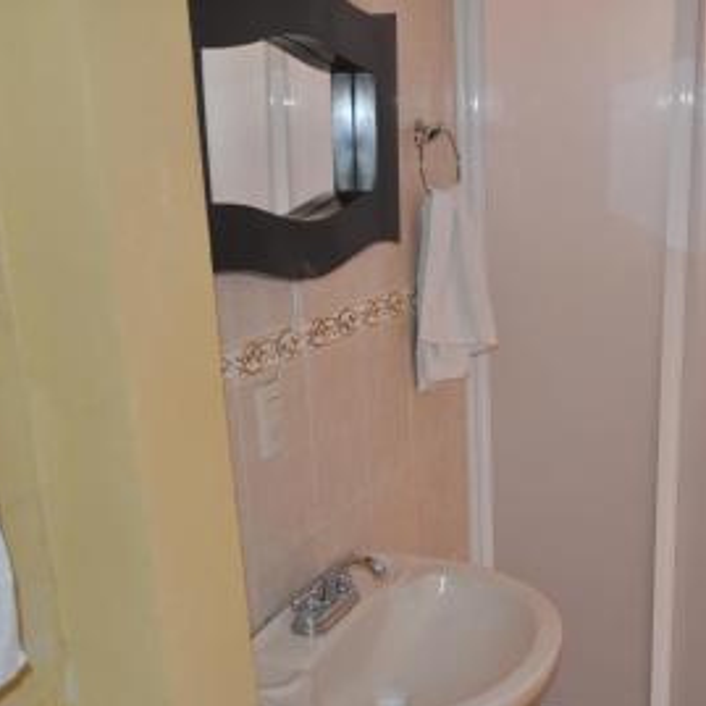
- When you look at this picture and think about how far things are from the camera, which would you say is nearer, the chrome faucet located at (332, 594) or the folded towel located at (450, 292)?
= chrome faucet
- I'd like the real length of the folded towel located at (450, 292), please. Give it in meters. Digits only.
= 0.32
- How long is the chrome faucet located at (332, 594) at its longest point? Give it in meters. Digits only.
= 0.16
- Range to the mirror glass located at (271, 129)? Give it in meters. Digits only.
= 1.79
